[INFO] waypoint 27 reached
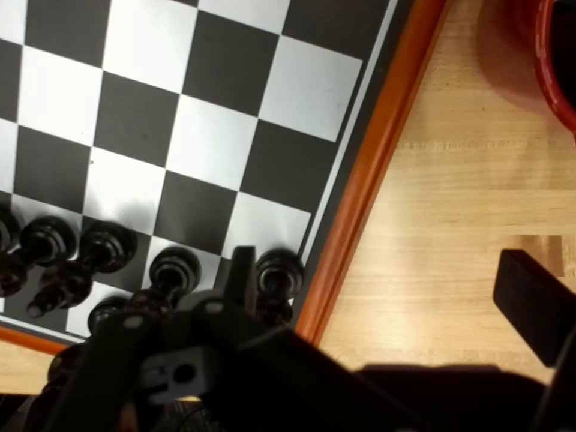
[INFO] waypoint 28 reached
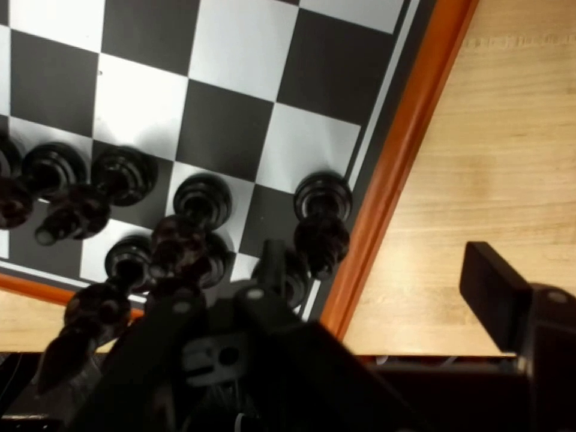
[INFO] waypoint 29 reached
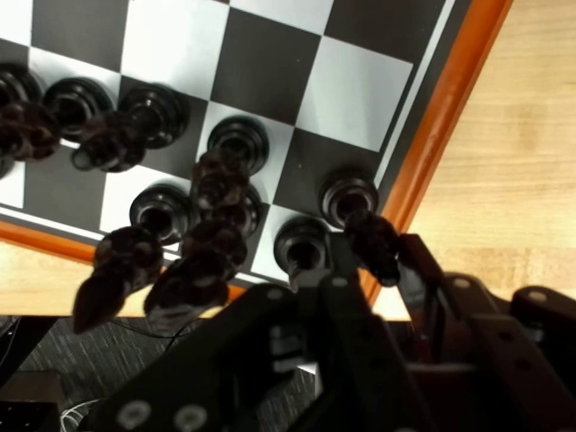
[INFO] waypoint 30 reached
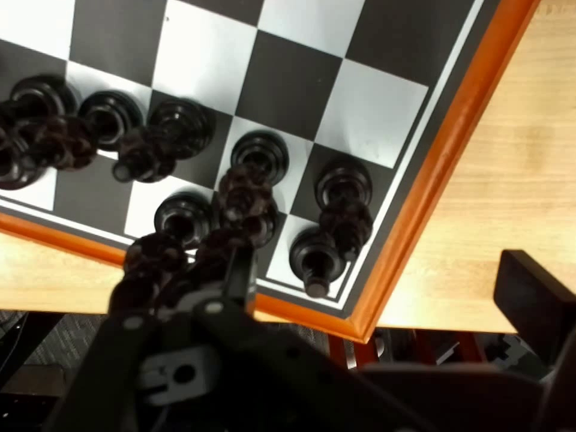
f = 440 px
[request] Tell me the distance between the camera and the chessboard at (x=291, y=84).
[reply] 199 mm.
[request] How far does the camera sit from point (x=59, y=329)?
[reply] 1545 mm.
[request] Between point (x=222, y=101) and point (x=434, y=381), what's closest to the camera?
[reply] Point (x=434, y=381).
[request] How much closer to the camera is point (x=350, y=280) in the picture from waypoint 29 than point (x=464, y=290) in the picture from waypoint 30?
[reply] 126 mm.
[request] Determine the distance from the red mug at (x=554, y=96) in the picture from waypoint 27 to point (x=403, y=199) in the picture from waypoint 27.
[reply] 107 mm.
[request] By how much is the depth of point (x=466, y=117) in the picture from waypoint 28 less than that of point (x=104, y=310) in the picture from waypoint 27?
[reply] 44 mm.
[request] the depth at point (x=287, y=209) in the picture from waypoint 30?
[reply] 223 mm.
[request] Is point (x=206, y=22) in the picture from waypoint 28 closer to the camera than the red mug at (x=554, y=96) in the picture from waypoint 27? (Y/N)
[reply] N.
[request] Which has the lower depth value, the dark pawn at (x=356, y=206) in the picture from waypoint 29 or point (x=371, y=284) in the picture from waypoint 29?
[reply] The dark pawn at (x=356, y=206) in the picture from waypoint 29.
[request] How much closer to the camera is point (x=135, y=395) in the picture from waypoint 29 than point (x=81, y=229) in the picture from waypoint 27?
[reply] 163 mm.
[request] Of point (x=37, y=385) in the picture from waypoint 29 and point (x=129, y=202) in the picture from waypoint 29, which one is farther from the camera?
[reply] Point (x=37, y=385) in the picture from waypoint 29.
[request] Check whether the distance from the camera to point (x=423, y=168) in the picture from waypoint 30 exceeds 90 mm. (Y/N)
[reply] Y.
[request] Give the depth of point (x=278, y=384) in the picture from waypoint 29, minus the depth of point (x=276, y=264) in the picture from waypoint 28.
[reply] -22 mm.
